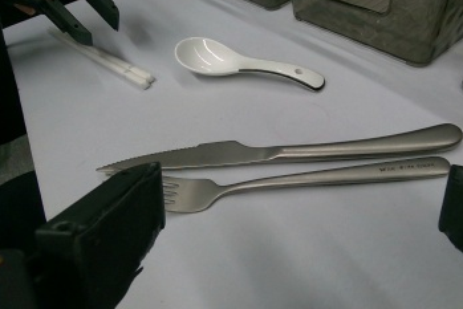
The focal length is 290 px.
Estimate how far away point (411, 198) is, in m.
0.149
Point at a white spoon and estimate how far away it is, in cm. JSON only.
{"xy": [202, 53], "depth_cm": 25.4}
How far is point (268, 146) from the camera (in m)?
0.190
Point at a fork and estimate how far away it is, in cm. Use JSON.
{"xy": [193, 194], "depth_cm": 17.3}
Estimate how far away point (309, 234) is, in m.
0.147
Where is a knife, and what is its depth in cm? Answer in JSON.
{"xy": [434, 139], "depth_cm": 16.5}
